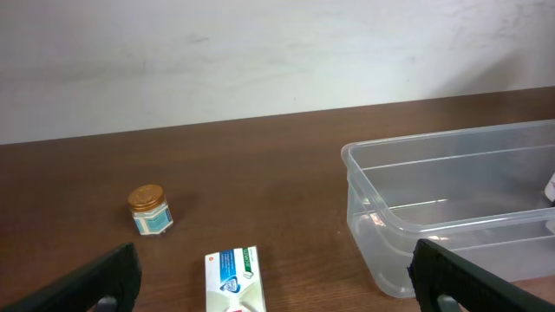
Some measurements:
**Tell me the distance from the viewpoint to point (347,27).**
Approx. 57.5 cm

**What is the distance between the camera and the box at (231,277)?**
Approx. 25.2 cm

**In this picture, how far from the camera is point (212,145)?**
Approx. 52.9 cm

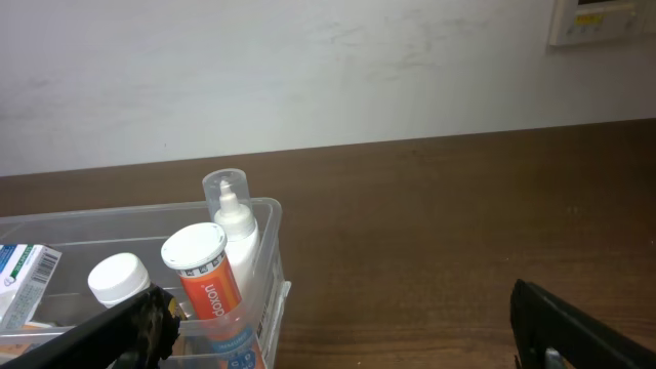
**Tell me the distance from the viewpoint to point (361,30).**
Approx. 52.0 cm

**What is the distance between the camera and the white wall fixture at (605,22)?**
Approx. 49.6 cm

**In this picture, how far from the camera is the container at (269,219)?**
Approx. 26.9 cm

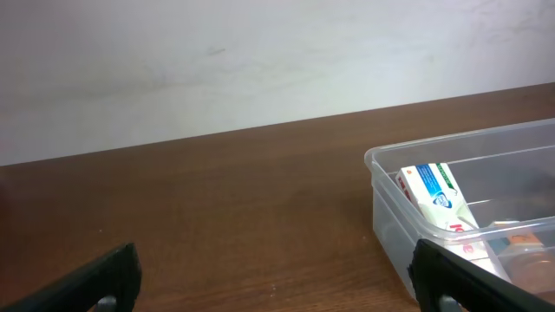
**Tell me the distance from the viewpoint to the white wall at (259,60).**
Approx. 55.2 cm

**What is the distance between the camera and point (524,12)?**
Approx. 57.4 cm

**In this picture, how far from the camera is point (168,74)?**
Approx. 54.2 cm

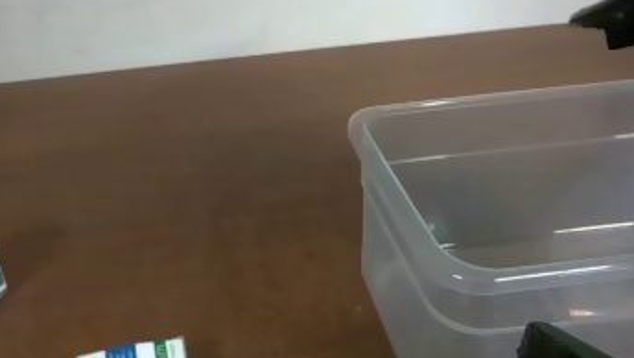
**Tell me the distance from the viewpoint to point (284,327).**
Approx. 32.3 cm

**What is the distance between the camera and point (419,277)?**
Approx. 23.8 cm

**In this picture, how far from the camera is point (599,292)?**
Approx. 23.0 cm

